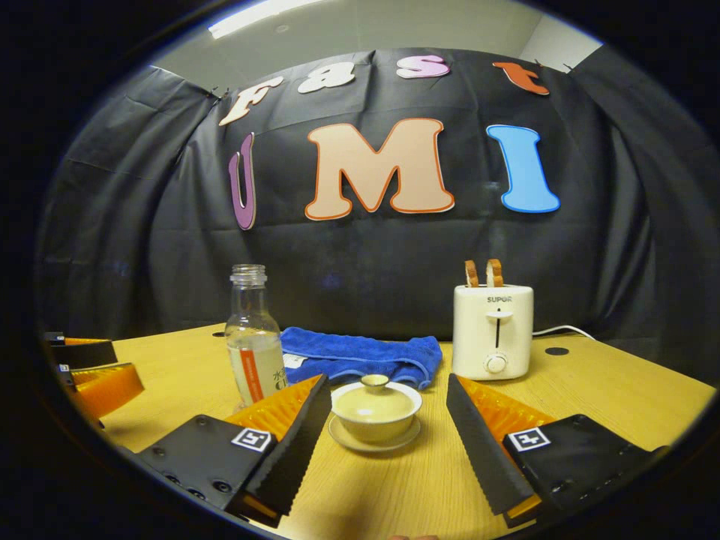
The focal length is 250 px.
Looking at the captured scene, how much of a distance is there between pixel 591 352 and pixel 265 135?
114.0 cm

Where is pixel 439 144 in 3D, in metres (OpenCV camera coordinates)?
(0.190, -0.367, 0.507)

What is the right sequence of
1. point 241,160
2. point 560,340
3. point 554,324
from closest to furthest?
1. point 560,340
2. point 554,324
3. point 241,160

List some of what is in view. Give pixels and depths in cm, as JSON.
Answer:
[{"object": "toaster", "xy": [493, 331], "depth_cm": 29.0}]

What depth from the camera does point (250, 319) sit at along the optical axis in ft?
0.737

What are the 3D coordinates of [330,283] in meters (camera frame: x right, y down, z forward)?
(-0.077, 0.040, 0.612)

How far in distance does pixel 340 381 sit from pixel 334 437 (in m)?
0.143

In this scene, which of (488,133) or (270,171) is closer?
(488,133)

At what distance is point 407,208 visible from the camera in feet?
1.750

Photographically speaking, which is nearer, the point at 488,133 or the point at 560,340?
the point at 560,340

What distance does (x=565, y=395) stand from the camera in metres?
0.187

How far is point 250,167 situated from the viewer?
54.5cm

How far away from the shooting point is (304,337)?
505 mm

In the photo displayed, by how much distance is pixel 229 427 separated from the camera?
0.067 m

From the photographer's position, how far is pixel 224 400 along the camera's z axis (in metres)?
0.259

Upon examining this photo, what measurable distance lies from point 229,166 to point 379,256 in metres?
0.711

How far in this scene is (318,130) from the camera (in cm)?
58.3

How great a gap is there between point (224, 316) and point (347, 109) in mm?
875
